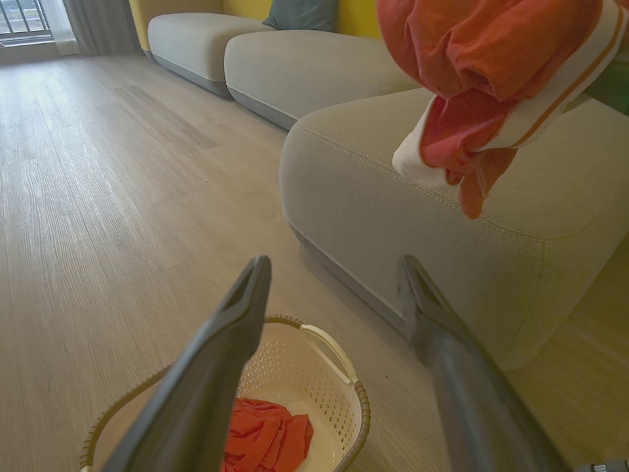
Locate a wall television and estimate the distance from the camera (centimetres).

wall television not visible

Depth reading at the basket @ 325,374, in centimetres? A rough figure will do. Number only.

47

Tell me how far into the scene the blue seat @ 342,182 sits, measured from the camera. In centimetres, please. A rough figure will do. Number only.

no blue seat visible

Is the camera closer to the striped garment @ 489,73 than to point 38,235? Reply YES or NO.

YES

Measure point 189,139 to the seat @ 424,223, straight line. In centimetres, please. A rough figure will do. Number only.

126

